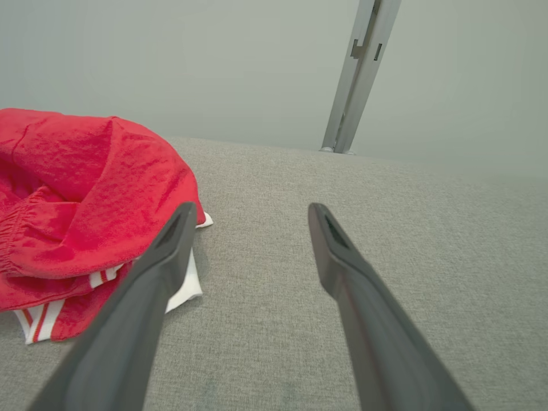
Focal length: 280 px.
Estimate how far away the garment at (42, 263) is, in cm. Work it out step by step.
Physical size ≈ 15.9 cm
Edge pixels: (27, 343), (71, 116)
Size in pixels = √((71 - 27)² + (343 - 116)²) = 231 px
Distance from the camera = focal length · physical size / size in pixels = 280 · 15.9 / 231 = 19.3 cm
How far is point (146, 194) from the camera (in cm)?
19.5
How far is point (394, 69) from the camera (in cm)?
60.9
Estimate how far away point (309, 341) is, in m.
0.196
